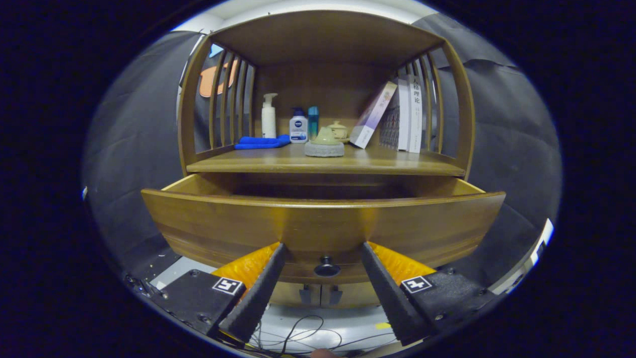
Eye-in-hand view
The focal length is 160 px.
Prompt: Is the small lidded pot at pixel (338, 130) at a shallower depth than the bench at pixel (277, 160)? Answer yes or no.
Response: no

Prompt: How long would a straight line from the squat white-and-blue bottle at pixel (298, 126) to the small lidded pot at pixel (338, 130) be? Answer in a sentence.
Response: That's roughly 13.3 cm.

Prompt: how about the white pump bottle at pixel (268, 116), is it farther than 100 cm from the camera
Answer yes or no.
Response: no

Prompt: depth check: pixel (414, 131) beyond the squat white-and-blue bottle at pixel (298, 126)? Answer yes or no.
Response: no

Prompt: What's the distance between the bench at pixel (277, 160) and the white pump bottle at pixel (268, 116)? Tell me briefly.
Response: Estimated: 29.1 cm.

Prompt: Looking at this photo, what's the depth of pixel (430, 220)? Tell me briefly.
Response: Close to 12.7 cm.

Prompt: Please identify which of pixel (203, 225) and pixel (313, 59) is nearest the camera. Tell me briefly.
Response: Going with pixel (203, 225).

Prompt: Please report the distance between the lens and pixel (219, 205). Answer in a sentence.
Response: It's roughly 12.7 cm from the lens.

